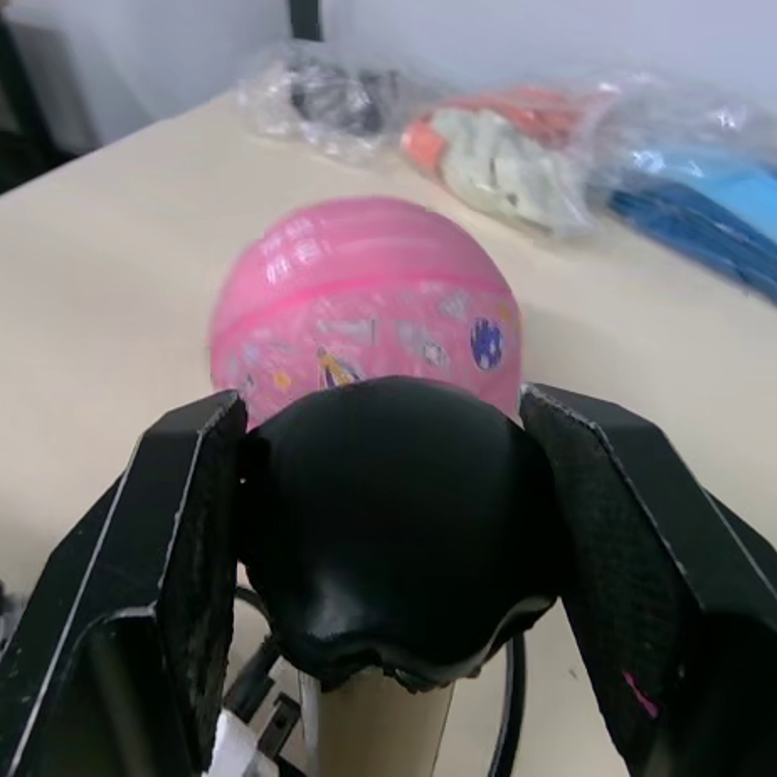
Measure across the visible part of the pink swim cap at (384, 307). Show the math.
Physical span ≈ 16.5 cm
Edge pixels: (214, 314), (515, 303)
Span in pixels = √((515 − 214)² + (314 − 303)²) = 301 px
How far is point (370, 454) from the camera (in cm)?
8.2
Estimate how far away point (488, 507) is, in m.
0.08
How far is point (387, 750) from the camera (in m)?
0.10
